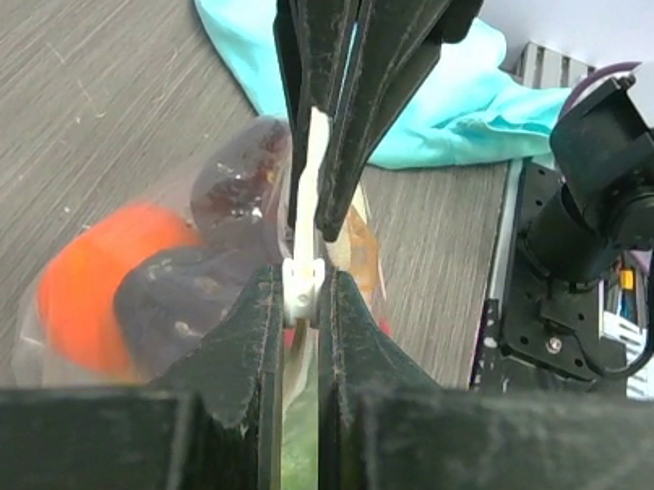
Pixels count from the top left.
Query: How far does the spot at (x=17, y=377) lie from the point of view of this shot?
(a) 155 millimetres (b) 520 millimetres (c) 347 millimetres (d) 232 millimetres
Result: c
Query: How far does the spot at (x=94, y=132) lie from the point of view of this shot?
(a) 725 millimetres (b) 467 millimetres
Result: b
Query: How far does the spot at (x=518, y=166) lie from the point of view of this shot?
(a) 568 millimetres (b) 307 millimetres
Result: a
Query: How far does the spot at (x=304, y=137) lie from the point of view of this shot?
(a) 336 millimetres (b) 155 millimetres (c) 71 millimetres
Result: b
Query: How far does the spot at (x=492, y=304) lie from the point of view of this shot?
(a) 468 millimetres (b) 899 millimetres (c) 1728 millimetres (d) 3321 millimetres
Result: a
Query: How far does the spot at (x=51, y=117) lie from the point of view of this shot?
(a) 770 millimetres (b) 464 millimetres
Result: b
